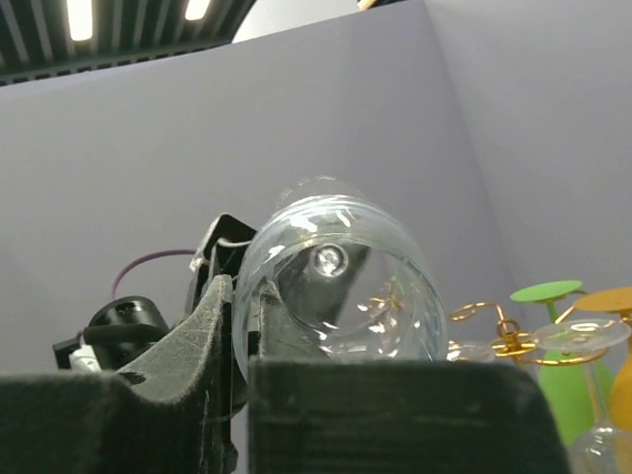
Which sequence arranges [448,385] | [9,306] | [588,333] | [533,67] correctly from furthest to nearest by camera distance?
[533,67], [9,306], [588,333], [448,385]

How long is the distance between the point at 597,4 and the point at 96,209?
835mm

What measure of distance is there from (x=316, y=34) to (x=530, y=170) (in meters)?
0.480

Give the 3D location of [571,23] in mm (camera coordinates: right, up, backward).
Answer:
(377, 318, -748)

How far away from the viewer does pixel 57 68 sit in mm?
3168

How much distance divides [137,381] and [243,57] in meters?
0.930

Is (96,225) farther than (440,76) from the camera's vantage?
No

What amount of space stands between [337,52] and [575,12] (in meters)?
0.409

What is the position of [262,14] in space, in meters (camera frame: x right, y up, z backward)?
(-0.168, 0.690, -1.476)

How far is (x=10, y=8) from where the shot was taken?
8.169 feet

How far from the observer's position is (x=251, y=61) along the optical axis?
0.919 meters

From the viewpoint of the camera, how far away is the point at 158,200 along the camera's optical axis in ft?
2.780

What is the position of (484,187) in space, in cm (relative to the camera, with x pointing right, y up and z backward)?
(34.2, 10.3, -102.5)

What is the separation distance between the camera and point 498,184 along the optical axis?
3.245 ft

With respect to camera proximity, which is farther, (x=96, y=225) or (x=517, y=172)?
(x=517, y=172)

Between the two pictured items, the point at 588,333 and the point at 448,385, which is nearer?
the point at 448,385

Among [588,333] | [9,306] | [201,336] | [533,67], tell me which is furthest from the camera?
[533,67]

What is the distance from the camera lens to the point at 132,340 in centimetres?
32.7

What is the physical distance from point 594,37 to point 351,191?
445mm

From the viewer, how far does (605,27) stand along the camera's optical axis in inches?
27.76

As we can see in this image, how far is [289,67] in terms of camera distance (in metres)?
0.935

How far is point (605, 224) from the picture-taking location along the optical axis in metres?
0.803

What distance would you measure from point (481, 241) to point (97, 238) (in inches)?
29.37
